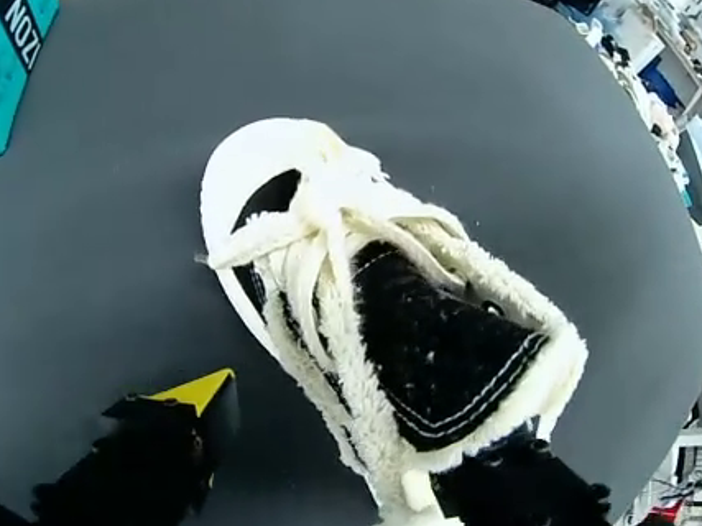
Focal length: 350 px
(1) is the spot at pixel <321, 497> closer than 270 millimeters to the camera
Reply YES or NO.
Solution: YES
(2) How do the spot at pixel <38, 281> and the spot at pixel <507, 150> compare, which is closer to the camera?
Solution: spot at pixel <38, 281>
(3) How far apart, point to point, are the spot at pixel <503, 382> and the spot at pixel <38, 281>, in millimetres? Roughly is fine.
Solution: 228
